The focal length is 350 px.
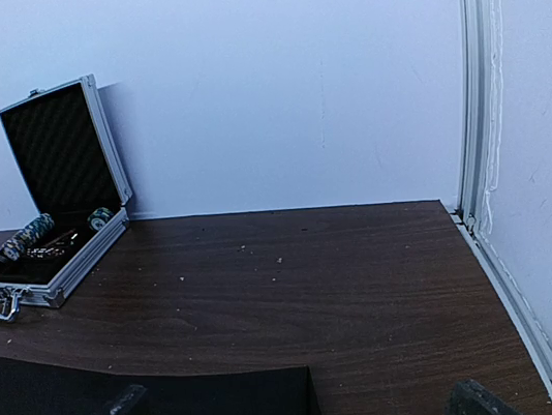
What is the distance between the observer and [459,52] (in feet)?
1.273

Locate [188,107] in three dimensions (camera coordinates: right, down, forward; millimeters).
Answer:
(-124, -141, 473)

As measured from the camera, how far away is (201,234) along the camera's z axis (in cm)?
47.1

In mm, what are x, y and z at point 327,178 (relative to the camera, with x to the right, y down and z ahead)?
(71, -40, 485)

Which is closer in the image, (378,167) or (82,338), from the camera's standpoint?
(82,338)

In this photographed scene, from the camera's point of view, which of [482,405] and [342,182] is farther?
[342,182]

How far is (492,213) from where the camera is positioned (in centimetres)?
40.7

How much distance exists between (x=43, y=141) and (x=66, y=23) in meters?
0.192

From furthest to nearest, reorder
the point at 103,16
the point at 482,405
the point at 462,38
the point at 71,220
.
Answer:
the point at 71,220 → the point at 103,16 → the point at 462,38 → the point at 482,405

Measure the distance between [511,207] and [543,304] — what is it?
5.18 inches

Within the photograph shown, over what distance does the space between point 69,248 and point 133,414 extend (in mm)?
448

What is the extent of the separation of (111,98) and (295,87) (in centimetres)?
28.1

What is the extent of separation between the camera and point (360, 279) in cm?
33.5

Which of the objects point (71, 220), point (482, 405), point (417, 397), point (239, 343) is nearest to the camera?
point (482, 405)

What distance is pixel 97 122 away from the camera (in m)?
0.449

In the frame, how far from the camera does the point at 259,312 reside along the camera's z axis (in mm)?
314

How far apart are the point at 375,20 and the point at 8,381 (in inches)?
22.57

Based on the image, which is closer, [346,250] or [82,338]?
[82,338]

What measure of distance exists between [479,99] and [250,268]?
0.362 m

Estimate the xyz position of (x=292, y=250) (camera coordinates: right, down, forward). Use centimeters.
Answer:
(1.8, 5.0, 40.2)

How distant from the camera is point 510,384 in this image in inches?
7.45

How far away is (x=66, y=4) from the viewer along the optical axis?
0.428m

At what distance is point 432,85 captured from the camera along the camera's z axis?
1.352ft
